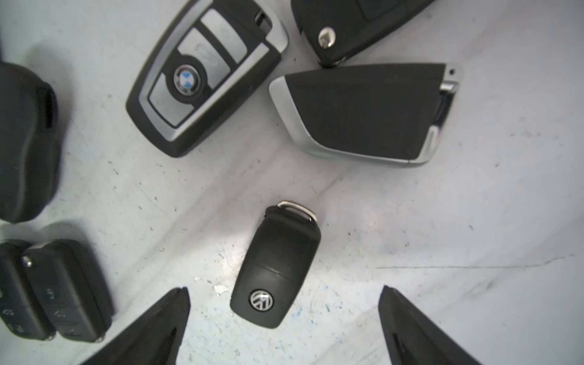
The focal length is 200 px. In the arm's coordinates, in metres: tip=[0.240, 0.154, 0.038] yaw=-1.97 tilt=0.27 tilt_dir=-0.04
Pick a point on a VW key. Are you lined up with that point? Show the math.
VW key: pixel (278, 268)
Going straight down, the gripper lands at: (287, 283)
Error right in the picture ≈ -0.004 m
Error up in the picture ≈ 0.008 m
Picture right, in the arm's axes = (cos(yaw), sin(yaw)) = (cos(-1.97), sin(-1.97)) = (-0.389, -0.921)
Picture up, in the arm's axes = (-sin(yaw), cos(yaw)) = (0.921, -0.389)
Move = error right × picture right + error up × picture up = -0.004 × (-0.389, -0.921) + 0.008 × (0.921, -0.389) = (0.009, 0.001) m
New position = tip + move = (0.240, 0.154) + (0.009, 0.001) = (0.249, 0.155) m
Length of the move = √(0.009² + 0.001²) = 0.009 m
Lined up (within 0.02 m)? 0.009 < 0.02, so yes
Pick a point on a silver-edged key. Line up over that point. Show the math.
Silver-edged key: pixel (363, 114)
Going straight down, the gripper lands at: (287, 283)
Error right in the picture ≈ 0.032 m
Error up in the picture ≈ 0.079 m
Picture right, in the arm's axes = (cos(yaw), sin(yaw)) = (cos(-1.97), sin(-1.97)) = (-0.389, -0.921)
Picture up, in the arm's axes = (-sin(yaw), cos(yaw)) = (0.921, -0.389)
Move = error right × picture right + error up × picture up = 0.032 × (-0.389, -0.921) + 0.079 × (0.921, -0.389) = (0.060, -0.060) m
New position = tip + move = (0.240, 0.154) + (0.060, -0.060) = (0.300, 0.094) m
Length of the move = √(0.060² + (-0.060)²) = 0.085 m
Lined up to begin with (within 0.02 m)? 0.085 ≥ 0.02, so no
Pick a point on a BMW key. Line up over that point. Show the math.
BMW key: pixel (205, 79)
Going straight down, the gripper lands at: (287, 283)
Error right in the picture ≈ -0.035 m
Error up in the picture ≈ 0.091 m
Picture right, in the arm's axes = (cos(yaw), sin(yaw)) = (cos(-1.97), sin(-1.97)) = (-0.389, -0.921)
Picture up, in the arm's axes = (-sin(yaw), cos(yaw)) = (0.921, -0.389)
Move = error right × picture right + error up × picture up = -0.035 × (-0.389, -0.921) + 0.091 × (0.921, -0.389) = (0.097, -0.003) m
New position = tip + move = (0.240, 0.154) + (0.097, -0.003) = (0.337, 0.151) m
Length of the move = √(0.097² + (-0.003)²) = 0.097 m
Lined up to begin with (within 0.02 m)? 0.097 ≥ 0.02, so no
